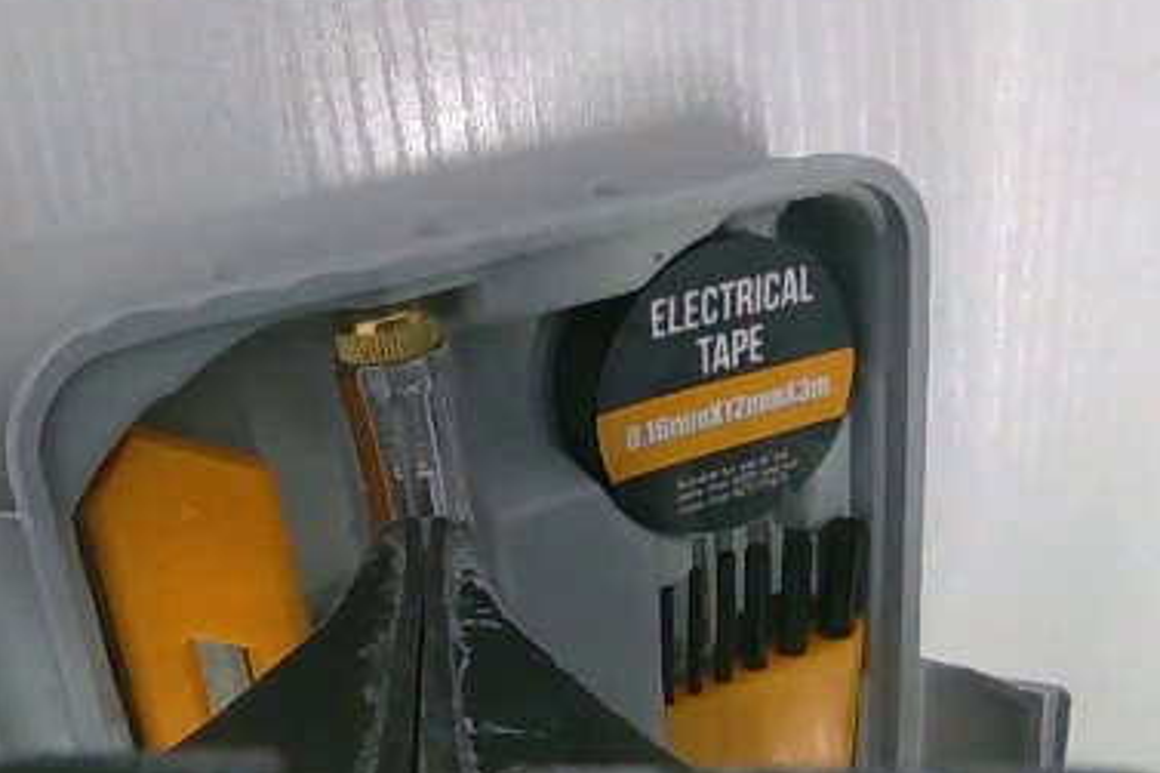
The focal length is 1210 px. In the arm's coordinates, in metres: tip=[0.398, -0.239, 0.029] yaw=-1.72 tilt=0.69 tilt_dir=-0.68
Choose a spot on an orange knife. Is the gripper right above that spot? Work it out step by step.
Orange knife: pixel (183, 552)
Going straight down, the gripper lands at: (372, 499)
Error right in the picture: about -0.027 m
Error up in the picture: about -0.003 m
Picture right, in the arm's axes = (cos(yaw), sin(yaw)) = (cos(-1.72), sin(-1.72)) = (-0.149, -0.989)
Picture up, in the arm's axes = (-sin(yaw), cos(yaw)) = (0.989, -0.149)
Move = error right * picture right + error up * picture up = -0.027 * (-0.149, -0.989) + (-0.003) * (0.989, -0.149) = (0.001, 0.027) m
Goal = tip + move = (0.398, -0.239) + (0.001, 0.027) = (0.399, -0.212) m
Distance to move = sqrt(0.001^2 + 0.027^2) = 0.027 m
Lined up (within 0.02 m)? 0.027 >= 0.02, so no
